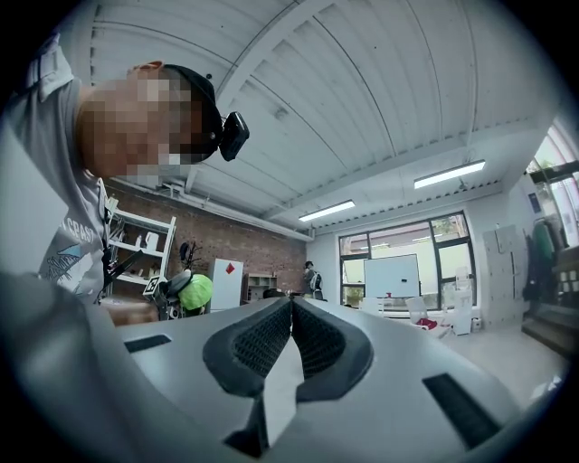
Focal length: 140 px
Prompt: From the surface at (212, 267), how far is the surface at (276, 229), in meters? Roughly is fine.
Response: 1.8

Prompt: What distance separates the surface at (397, 215) from the camera, in meters? Roughly is fine.
Response: 2.9

Prompt: Quick sanity check: the surface at (212, 267) more than 1m out from the camera? Write 1 for yes and 0 for no.
Response: 1

Prompt: Between the surface at (413, 237) and the surface at (339, 224), which is further from where the shot was taken?
Response: surface at (339, 224)

Prompt: Tell me the distance between the surface at (339, 224) and the surface at (289, 251). [meters] Roughly is fine.
Response: 1.8

Prompt: From where the camera sits, does the surface at (276, 229) lie nearer than the surface at (177, 229)? Write 1 for yes and 0 for no.
Response: 0

Prompt: Could you tell me how far apart the surface at (413, 237) and the surface at (177, 229) really are, in meters? Roughly is fine.
Response: 5.3

